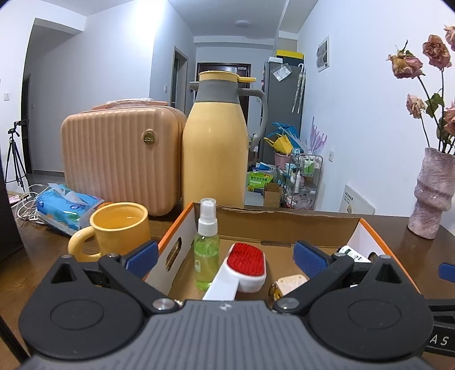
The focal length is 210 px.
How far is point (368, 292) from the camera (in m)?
0.054
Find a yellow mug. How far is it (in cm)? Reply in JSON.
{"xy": [108, 221], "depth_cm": 31.7}
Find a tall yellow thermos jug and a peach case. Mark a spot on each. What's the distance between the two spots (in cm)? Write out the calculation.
Tall yellow thermos jug: at (215, 141), depth ≈ 38.2 cm
Peach case: at (109, 162), depth ≈ 39.6 cm
Difference in the image plane ≈ 22.6 cm
Depth difference = 39.6 - 38.2 = 1.4 cm
Distance = sqrt(difference in the image plane^2 + depth difference^2) = sqrt(22.6^2 + 1.4^2) = 22.6 cm
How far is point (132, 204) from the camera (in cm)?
33.6
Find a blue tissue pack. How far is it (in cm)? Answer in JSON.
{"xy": [67, 210], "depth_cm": 31.8}
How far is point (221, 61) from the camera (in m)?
3.917
